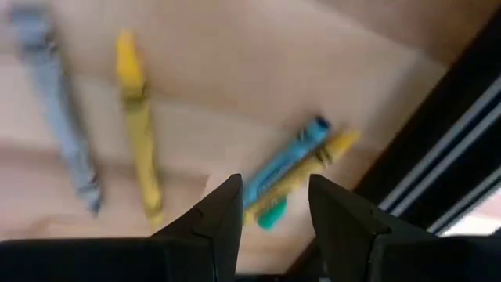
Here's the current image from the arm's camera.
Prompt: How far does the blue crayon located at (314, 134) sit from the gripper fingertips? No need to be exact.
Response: 3cm.

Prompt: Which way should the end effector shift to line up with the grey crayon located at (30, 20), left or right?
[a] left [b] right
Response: [a]

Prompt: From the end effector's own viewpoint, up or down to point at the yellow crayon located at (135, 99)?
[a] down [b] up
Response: [b]

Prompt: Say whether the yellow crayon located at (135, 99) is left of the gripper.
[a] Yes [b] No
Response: [a]

